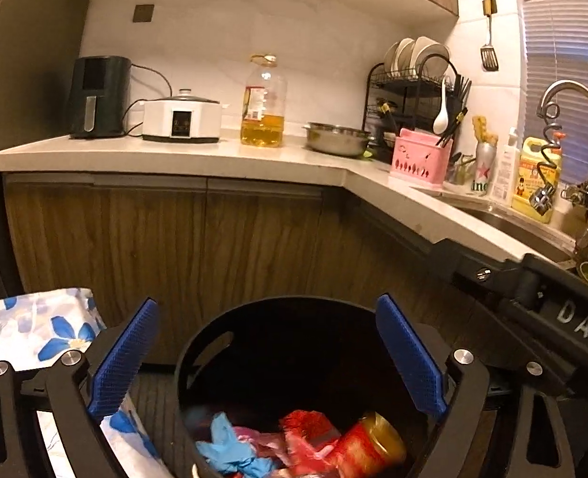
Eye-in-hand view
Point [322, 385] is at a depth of 324 mm.
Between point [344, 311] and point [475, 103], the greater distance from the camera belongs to point [475, 103].
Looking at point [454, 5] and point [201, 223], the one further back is point [454, 5].
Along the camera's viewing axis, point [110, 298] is 689 mm out.
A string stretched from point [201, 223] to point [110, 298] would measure 361 mm.
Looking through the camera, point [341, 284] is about 755 mm away.
